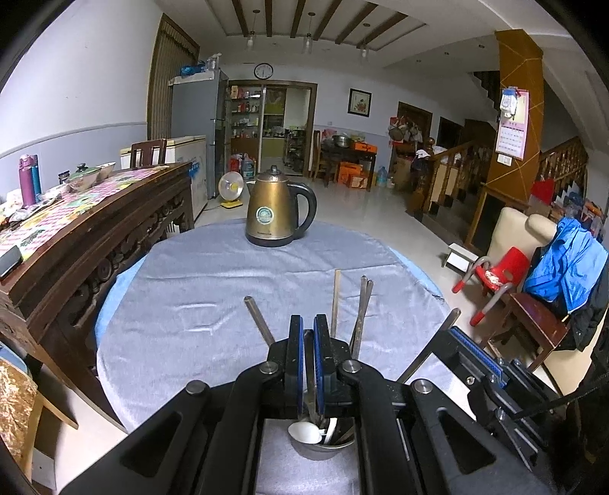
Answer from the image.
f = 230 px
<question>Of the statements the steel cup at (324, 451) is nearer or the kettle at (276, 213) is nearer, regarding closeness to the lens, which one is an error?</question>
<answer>the kettle is nearer</answer>
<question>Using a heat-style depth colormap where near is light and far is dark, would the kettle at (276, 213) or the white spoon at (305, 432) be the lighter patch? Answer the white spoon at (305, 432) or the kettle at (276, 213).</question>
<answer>the white spoon</answer>
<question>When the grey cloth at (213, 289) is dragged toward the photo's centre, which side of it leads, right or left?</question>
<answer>right</answer>
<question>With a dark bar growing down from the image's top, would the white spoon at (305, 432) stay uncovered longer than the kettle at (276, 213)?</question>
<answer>yes</answer>
